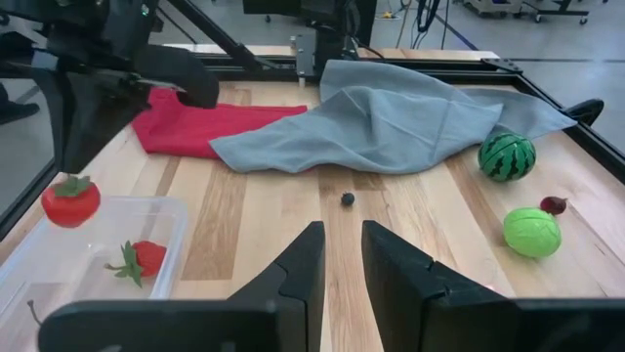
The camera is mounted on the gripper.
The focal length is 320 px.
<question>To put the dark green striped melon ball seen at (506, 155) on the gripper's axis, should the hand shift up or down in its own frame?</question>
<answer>down</answer>
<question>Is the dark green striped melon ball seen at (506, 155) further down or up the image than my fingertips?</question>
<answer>up</answer>
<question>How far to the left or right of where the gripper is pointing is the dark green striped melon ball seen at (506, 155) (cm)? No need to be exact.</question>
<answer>right 22 centimetres</answer>
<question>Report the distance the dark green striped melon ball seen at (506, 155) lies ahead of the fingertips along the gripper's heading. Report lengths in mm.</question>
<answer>261 millimetres</answer>
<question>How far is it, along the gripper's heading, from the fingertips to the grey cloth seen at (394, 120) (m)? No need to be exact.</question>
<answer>0.36 metres</answer>
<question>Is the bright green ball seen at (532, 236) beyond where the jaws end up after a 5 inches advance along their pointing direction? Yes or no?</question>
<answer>yes</answer>
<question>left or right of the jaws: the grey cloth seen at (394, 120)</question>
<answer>right</answer>
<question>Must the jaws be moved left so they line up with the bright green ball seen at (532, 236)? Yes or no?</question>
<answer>no</answer>
